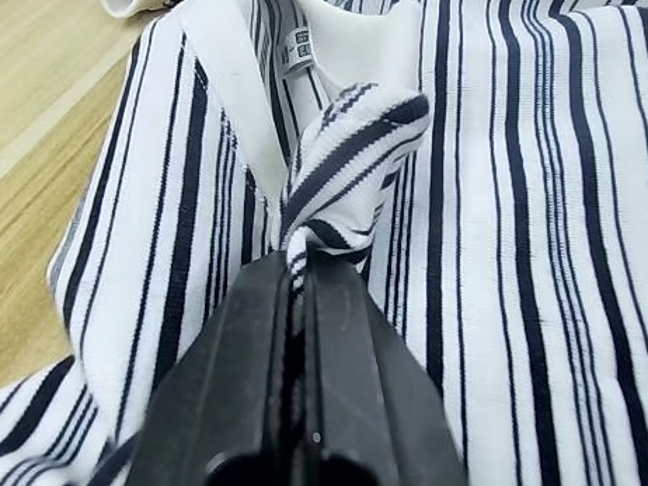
So how far away from us is the spot at pixel 481,446 in this picture, in cm? 8.5 cm
Depth ordering question: the white collar at 232,49 in front of the spot at pixel 366,212 relative to the camera? No
How far back from the lens is the spot at pixel 244,157, in cm? 10.7 cm
Please give distance of the white collar at 232,49 from the spot at pixel 218,128. [cm] 2.5 cm
the spot at pixel 435,172 further from lens than the spot at pixel 218,289 Yes
what is distance of the spot at pixel 225,122 to the camera
[cm] 11.0 cm
